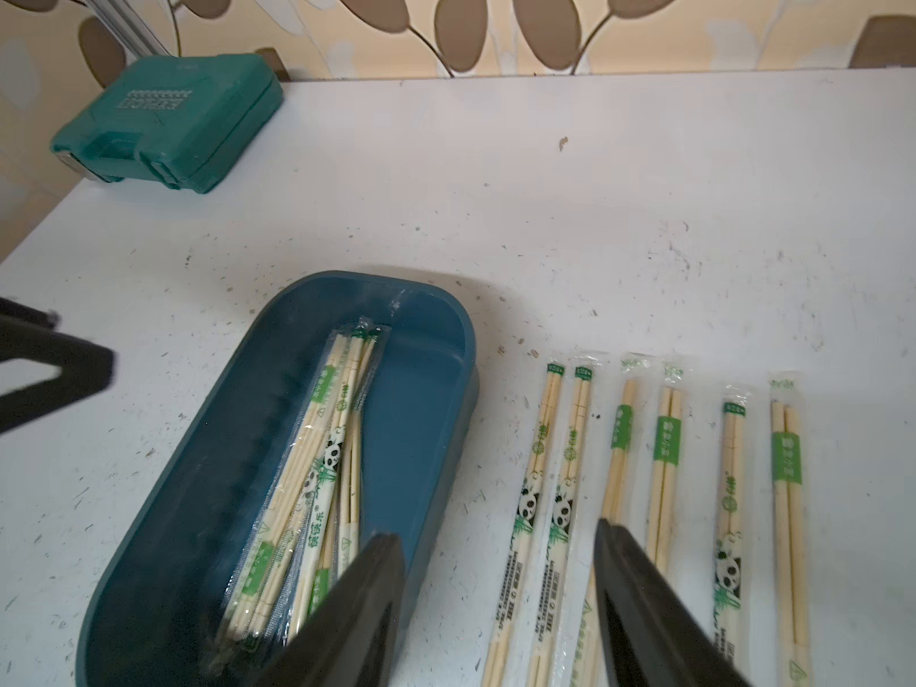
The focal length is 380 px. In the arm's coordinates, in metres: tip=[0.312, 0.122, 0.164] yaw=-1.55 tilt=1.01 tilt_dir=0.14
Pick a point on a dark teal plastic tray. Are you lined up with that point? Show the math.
Dark teal plastic tray: at (156, 607)
Going straight down, the gripper lands at: (541, 572)
Offset right in the picture: about -0.227 m
Offset up in the picture: about -0.019 m
Picture right, in the arm's axes = (cos(yaw), sin(yaw)) = (cos(-1.55), sin(-1.55)) = (0.021, -1.000)
Picture up, in the arm's axes = (-sin(yaw), cos(yaw)) = (1.000, 0.021)
Move = offset right * picture right + offset up * picture up = -0.227 * (0.021, -1.000) + (-0.019) * (1.000, 0.021) = (-0.024, 0.227) m
Goal = tip + move = (0.312, 0.122) + (-0.024, 0.227) = (0.288, 0.349) m
Distance to move = sqrt((-0.024)^2 + 0.227^2) = 0.228 m
Lined up (within 0.02 m)? 0.228 >= 0.02, so no
